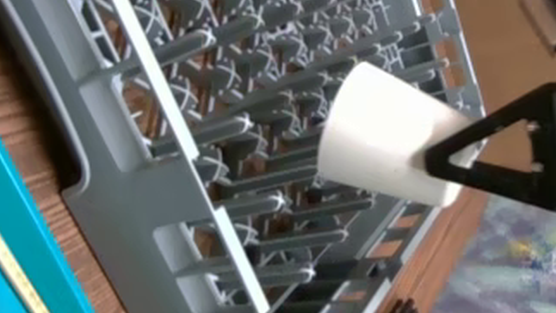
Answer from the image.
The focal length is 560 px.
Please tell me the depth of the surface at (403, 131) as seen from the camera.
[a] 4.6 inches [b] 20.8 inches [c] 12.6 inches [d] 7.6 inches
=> c
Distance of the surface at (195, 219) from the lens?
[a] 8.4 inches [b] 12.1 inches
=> b
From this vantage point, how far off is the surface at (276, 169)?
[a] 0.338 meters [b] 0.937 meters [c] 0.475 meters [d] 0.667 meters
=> c
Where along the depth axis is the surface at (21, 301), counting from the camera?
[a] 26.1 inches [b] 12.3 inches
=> b
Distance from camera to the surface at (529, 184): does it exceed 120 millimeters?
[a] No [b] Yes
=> b
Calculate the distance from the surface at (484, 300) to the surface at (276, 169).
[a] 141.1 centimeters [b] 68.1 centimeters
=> b
